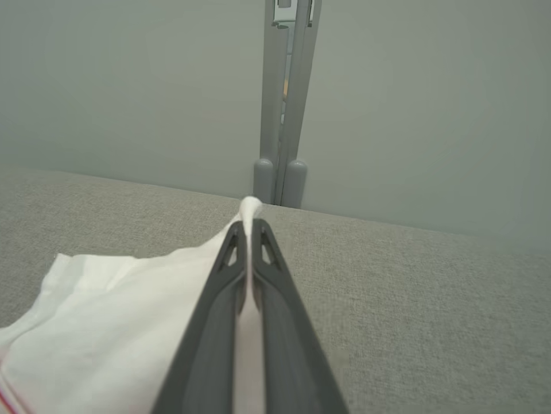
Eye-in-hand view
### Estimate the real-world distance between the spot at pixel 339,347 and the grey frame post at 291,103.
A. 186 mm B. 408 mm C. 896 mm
B.

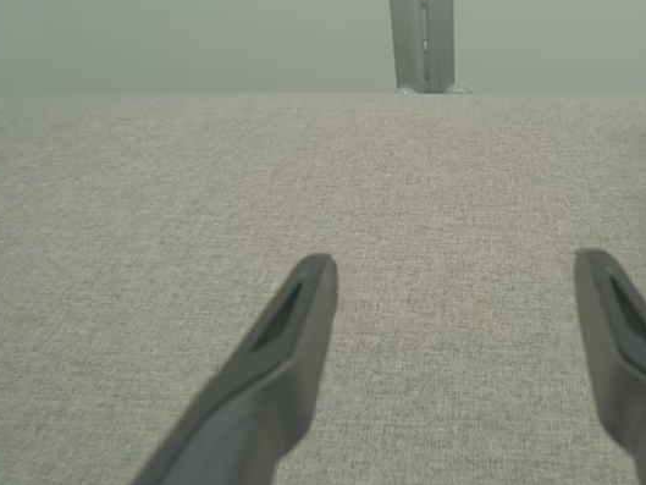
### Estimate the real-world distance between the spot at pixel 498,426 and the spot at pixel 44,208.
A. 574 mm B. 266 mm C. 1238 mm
B.

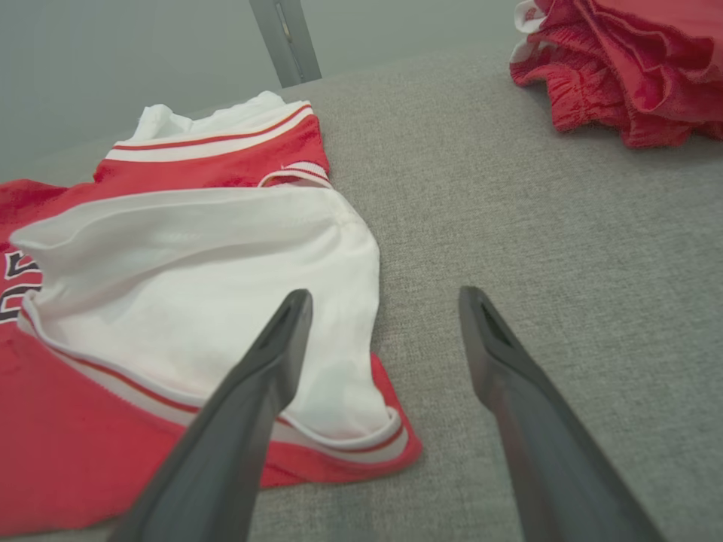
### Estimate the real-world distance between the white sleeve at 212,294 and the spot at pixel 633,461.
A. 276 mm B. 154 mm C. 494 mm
B.

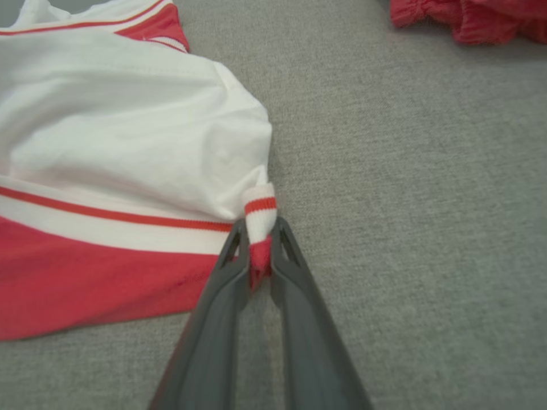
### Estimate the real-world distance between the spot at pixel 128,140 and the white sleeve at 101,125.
19 mm

